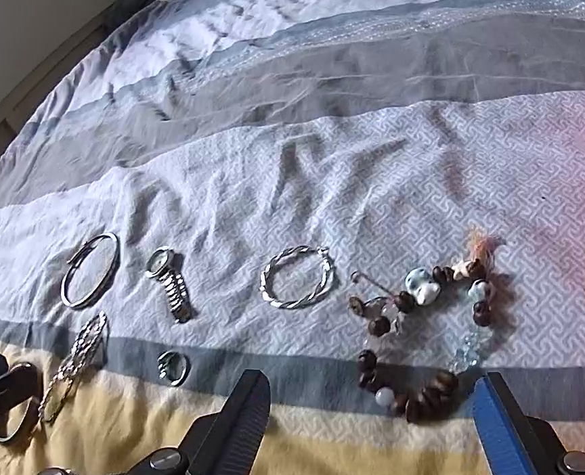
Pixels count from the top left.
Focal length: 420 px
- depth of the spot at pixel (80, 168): 0.493 m
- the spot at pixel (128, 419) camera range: 0.208 m
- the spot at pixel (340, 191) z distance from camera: 0.248 m
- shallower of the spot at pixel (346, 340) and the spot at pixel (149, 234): the spot at pixel (346, 340)
